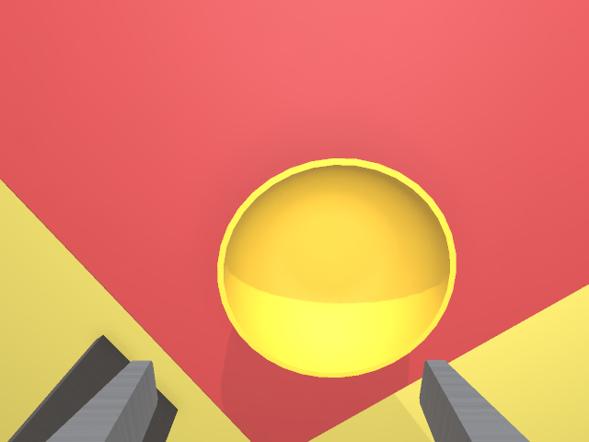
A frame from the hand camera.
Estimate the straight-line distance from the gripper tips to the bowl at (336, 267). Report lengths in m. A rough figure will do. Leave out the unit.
0.11

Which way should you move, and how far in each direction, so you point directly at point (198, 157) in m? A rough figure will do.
0.05 to the left / 0.05 up

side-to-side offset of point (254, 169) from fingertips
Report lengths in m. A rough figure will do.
0.02 to the left

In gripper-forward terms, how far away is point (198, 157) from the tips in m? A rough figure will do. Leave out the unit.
0.11

